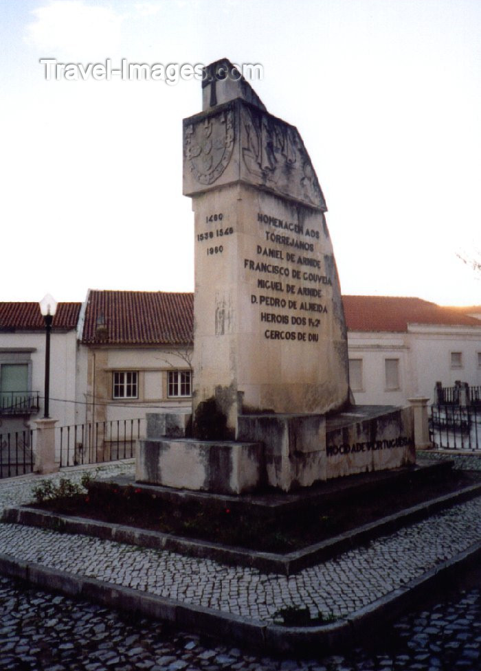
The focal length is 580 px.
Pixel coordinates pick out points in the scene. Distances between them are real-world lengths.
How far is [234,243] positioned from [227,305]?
0.74m

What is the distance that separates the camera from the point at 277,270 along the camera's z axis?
289 inches

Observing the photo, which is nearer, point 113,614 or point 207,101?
point 113,614

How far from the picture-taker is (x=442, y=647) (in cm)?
357

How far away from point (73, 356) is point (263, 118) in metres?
22.1

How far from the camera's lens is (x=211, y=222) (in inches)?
283

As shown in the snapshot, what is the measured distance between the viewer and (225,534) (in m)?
5.27

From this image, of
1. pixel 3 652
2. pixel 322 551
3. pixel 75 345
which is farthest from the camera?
pixel 75 345

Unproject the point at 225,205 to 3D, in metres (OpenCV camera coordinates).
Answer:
(-0.19, -1.60, 7.07)

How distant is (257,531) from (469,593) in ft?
5.90

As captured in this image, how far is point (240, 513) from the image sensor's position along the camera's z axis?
576 cm

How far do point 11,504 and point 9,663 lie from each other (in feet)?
16.2

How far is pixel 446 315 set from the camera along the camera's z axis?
1496 inches

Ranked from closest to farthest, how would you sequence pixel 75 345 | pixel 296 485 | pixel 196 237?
pixel 296 485 → pixel 196 237 → pixel 75 345

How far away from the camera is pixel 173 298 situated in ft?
106

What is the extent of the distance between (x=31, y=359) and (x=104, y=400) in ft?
12.9

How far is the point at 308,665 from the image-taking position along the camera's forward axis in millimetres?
3426

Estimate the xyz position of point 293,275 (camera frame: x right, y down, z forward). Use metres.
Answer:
(0.69, -0.79, 7.60)

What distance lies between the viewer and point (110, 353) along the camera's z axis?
28.0m

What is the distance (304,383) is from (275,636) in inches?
166

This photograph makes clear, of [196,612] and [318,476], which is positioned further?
[318,476]

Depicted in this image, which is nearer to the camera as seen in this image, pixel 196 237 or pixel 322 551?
pixel 322 551

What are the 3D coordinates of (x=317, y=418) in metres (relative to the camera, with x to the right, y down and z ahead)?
(0.85, 0.92, 6.39)
